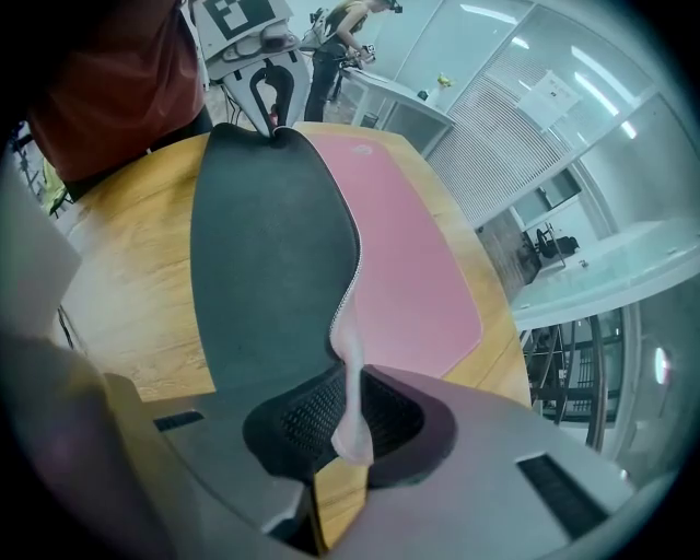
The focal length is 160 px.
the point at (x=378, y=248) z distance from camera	7.6 inches
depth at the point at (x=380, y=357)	6.1 inches
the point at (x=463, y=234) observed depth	11.0 inches
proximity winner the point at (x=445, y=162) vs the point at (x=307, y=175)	the point at (x=307, y=175)
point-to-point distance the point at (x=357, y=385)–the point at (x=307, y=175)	7.5 inches
